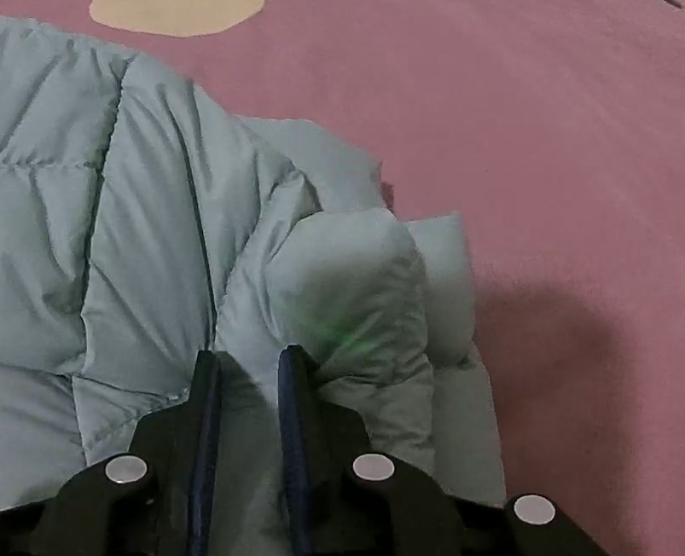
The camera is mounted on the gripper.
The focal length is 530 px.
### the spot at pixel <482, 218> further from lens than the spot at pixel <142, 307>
Yes.

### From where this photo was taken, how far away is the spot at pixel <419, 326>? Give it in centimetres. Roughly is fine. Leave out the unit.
12

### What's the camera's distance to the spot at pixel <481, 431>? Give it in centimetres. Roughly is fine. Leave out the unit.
12

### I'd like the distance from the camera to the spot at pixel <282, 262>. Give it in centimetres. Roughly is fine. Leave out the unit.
12

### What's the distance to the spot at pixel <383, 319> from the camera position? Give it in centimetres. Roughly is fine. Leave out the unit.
11

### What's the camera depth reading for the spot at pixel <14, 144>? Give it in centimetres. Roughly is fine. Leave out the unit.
10

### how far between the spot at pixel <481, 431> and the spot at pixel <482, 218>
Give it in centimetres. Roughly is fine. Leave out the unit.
9

